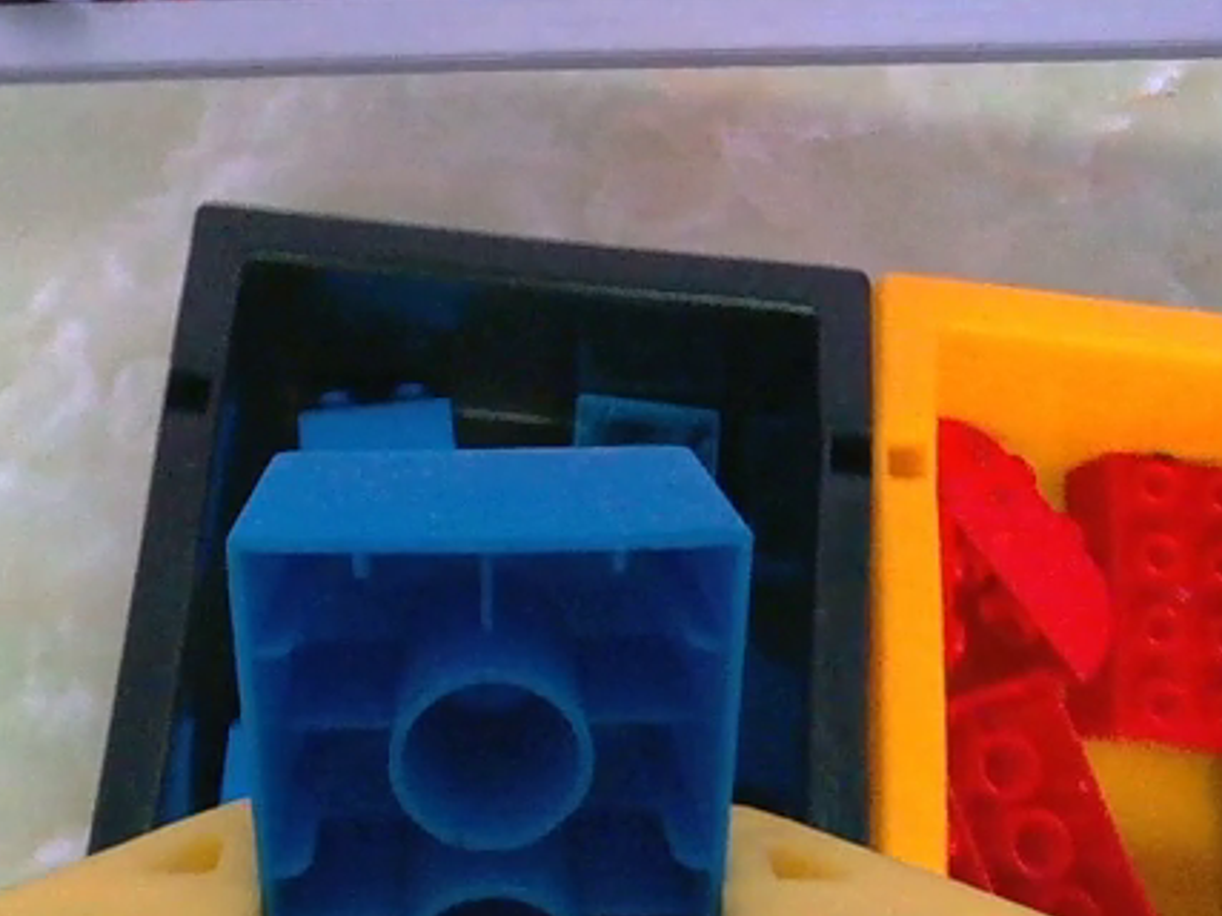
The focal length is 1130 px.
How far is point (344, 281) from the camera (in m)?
0.199
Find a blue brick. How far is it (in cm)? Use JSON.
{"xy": [490, 636], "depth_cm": 7.7}
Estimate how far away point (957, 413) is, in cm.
23.5
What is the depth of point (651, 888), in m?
0.081
